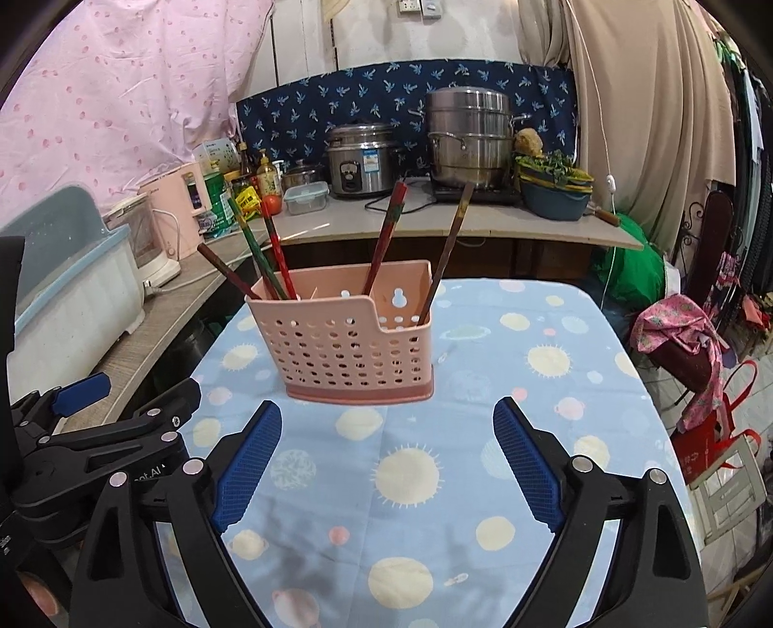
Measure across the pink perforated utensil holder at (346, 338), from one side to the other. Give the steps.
True span ≈ 16.1 cm
Opposite edges: (337, 266), (346, 403)
Span in pixels = √((346 - 337)² + (403 - 266)²) = 137 px
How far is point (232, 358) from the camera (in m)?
0.44
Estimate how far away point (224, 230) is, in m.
0.82
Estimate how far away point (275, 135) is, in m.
1.07
